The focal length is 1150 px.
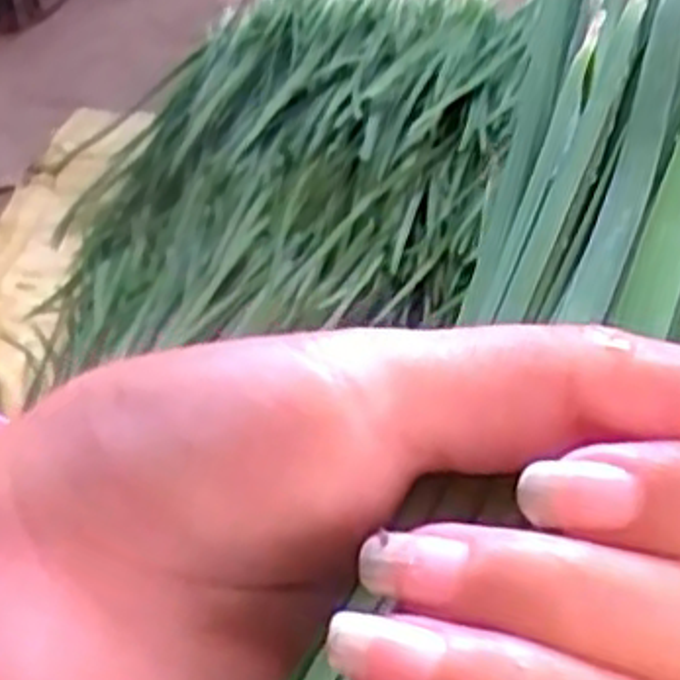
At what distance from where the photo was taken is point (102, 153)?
4.066 ft

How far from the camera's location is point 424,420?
0.131 meters

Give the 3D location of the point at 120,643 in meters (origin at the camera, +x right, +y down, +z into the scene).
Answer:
(-0.026, 0.036, 0.134)

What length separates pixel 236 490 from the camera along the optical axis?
130mm

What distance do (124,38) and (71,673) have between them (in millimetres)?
1373

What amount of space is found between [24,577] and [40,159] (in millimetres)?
1180

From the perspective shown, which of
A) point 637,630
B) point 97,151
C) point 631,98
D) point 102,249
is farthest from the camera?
point 97,151

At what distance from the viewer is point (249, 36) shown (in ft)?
3.999

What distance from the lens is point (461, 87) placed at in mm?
1152

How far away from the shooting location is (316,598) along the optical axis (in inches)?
5.59

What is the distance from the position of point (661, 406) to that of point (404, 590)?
34mm

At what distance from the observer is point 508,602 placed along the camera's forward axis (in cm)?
11.9

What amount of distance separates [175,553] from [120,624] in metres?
0.011

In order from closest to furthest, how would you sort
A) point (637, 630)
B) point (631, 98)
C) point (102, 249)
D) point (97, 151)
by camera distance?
1. point (637, 630)
2. point (631, 98)
3. point (102, 249)
4. point (97, 151)

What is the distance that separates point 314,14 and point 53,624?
1.068 meters

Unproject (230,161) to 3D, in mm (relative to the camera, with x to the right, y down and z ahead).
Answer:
(-102, -166, 1055)

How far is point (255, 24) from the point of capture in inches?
48.40

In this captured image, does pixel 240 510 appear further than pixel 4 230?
No

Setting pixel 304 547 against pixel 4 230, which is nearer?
pixel 304 547

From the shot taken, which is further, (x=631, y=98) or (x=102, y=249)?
(x=102, y=249)

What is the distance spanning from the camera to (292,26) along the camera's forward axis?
116.6 centimetres

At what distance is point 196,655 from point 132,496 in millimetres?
21

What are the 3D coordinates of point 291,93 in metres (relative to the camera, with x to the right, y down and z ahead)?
(-0.047, -0.233, 1.073)
